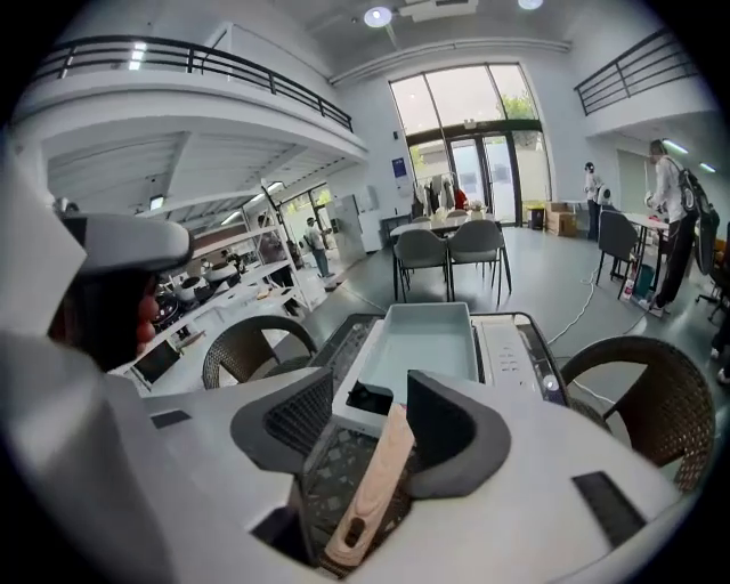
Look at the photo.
- What depth would a depth sensor at the camera report for the point at column 463, row 179, in meters? Tell me briefly.
- I'd estimate 3.38 m.
- i need the depth for the point at column 228, row 210
(in meters) Tell me briefly.
- Approximately 1.68 m.
- Please report the distance between the lens and the point at column 508, row 295. (in meters) Tell me briefly.
- Approximately 1.43 m.
